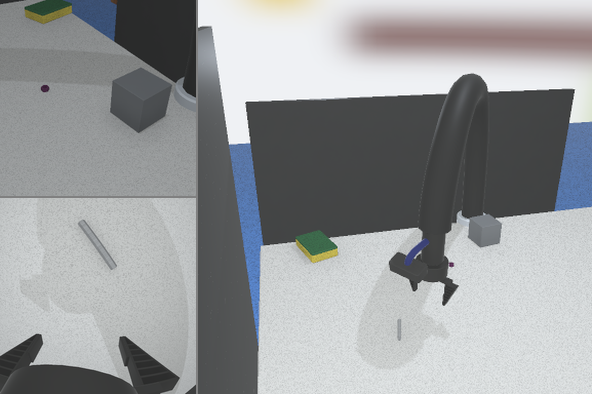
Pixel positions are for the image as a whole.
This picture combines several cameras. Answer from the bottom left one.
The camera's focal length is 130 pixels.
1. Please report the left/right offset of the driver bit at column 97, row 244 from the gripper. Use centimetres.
Roughly 1.7 centimetres to the right for the driver bit at column 97, row 244.
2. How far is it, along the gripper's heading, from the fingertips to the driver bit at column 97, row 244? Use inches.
That'd be 1.3 inches.
